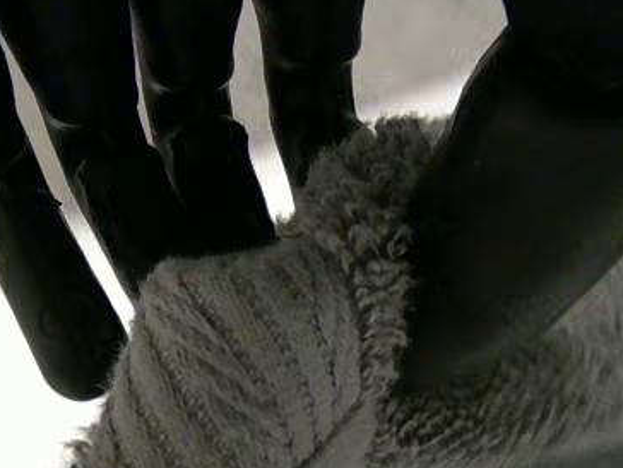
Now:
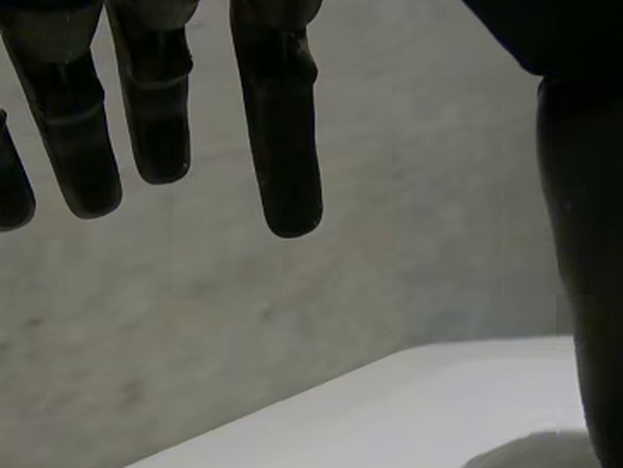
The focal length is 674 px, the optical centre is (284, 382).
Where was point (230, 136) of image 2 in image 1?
out of view
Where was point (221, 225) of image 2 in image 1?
out of view
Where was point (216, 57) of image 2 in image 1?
out of view
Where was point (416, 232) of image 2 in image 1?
out of view
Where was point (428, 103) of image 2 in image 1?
out of view
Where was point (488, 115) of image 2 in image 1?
out of view
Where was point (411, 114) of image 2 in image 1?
out of view
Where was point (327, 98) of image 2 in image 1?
out of view
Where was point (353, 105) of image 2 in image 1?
out of view
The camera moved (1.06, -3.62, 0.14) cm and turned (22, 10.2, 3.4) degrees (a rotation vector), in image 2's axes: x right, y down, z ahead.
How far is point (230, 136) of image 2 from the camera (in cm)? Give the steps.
In image 1: out of view, so can't triangulate
Depth by eye ~ 79.0 cm
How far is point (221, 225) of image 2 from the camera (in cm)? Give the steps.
In image 1: out of view, so can't triangulate
Depth by eye ~ 78.3 cm
